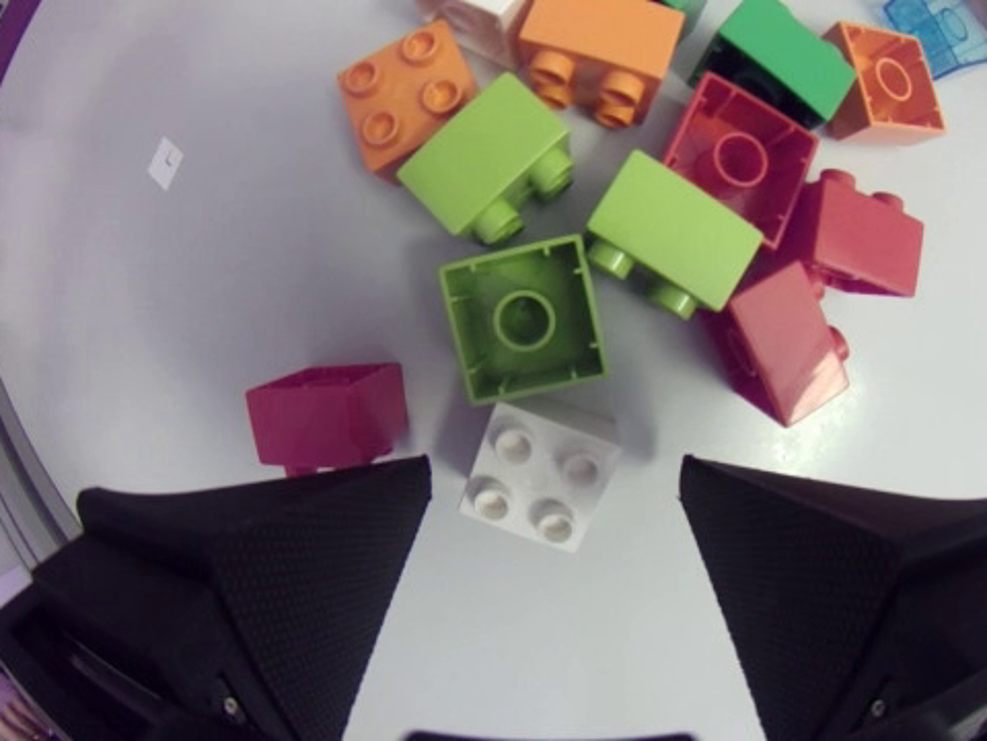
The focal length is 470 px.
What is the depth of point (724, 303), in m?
0.089
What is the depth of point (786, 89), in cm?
8.4
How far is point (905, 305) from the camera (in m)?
0.118
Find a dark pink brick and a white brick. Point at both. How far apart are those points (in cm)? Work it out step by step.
Dark pink brick: at (323, 412), depth ≈ 9.3 cm
White brick: at (537, 474), depth ≈ 10.8 cm
Gap across the image ≈ 4.9 cm
Depth gap = 10.8 - 9.3 = 1.5 cm
Straight-line distance = sqrt(gap across the image^2 + depth gap^2) = sqrt(4.9^2 + 1.5^2) = 5.1 cm
